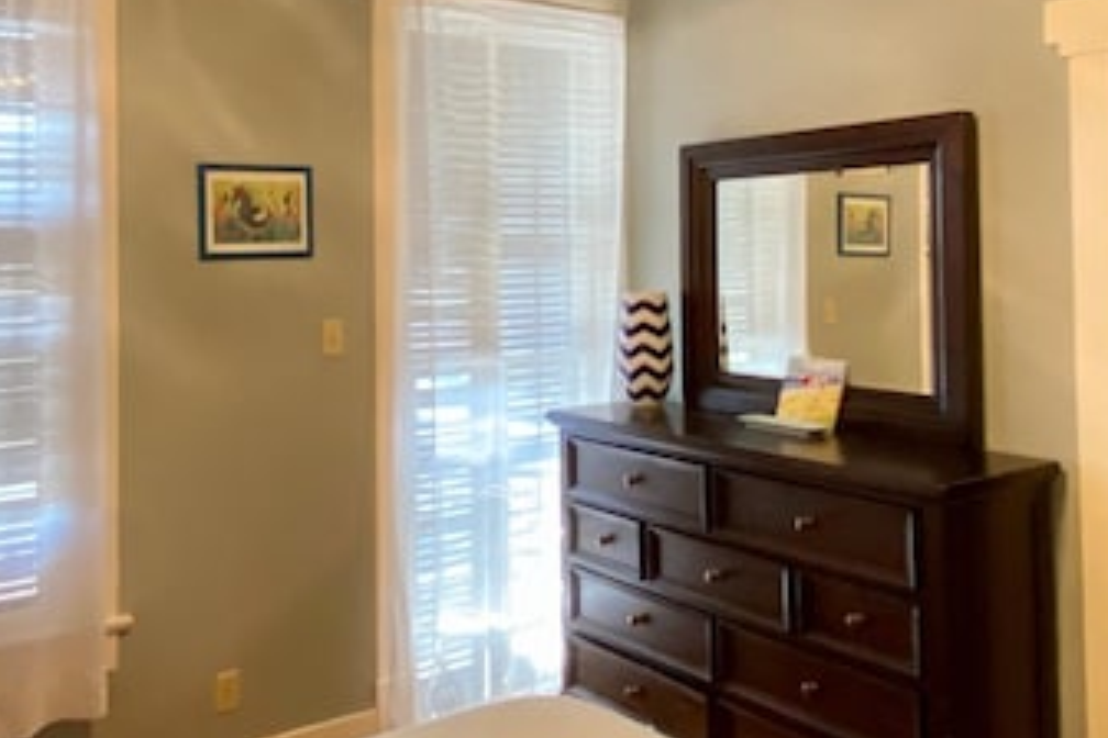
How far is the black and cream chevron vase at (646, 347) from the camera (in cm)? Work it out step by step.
Edge pixels: (646, 291), (646, 404)
Real size ≈ 36.3 cm
Size in pixels = 404 − 291 = 113 px
Focal length ≈ 1120 px
Distance = focal length × real size / size in pixels = 1120 × 36.3 / 113 = 359.8 cm
